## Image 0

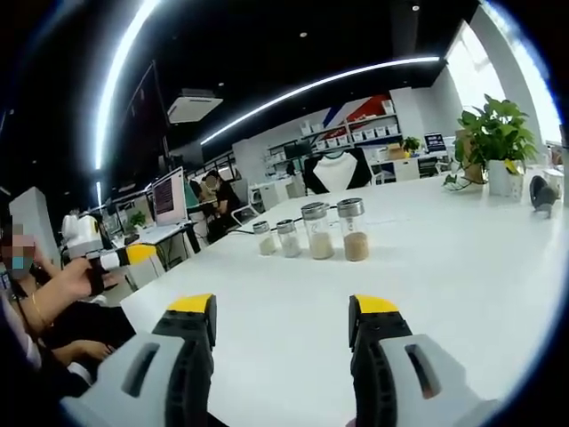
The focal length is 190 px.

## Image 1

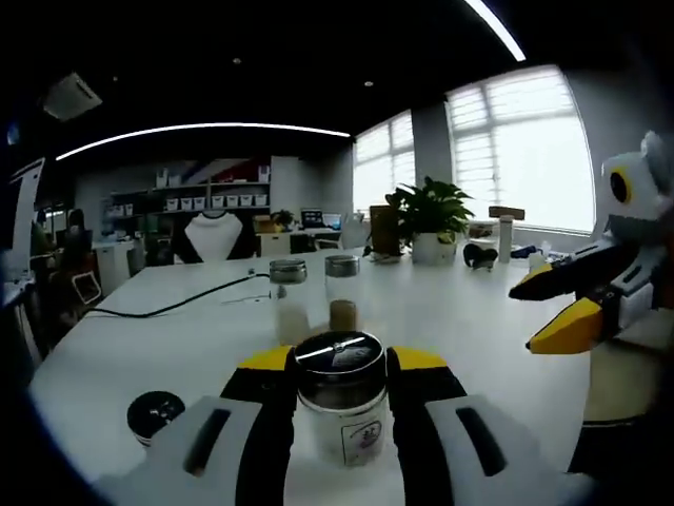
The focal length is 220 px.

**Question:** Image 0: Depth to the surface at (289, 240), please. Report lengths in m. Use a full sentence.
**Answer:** Measured from the camera, the surface at (289, 240) is 0.456 m away.

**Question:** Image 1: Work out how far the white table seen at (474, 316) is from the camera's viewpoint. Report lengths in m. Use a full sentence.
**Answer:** The white table seen at (474, 316) appears at a camera distance of 0.367 m.

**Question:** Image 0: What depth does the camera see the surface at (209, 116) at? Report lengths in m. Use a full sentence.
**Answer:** From where the picture was taken, the surface at (209, 116) is about 3.799 m away.

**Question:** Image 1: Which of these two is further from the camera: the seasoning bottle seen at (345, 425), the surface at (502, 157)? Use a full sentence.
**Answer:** Of the two, the seasoning bottle seen at (345, 425) and the surface at (502, 157), the farther is the surface at (502, 157).

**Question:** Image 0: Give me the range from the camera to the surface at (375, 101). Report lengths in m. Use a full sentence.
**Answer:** The surface at (375, 101) sits 3.929 m from the camera.

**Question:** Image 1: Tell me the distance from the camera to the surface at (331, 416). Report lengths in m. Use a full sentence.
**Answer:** The depth of the surface at (331, 416) is 0.081 m.

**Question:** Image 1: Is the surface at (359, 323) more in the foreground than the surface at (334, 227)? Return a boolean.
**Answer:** True

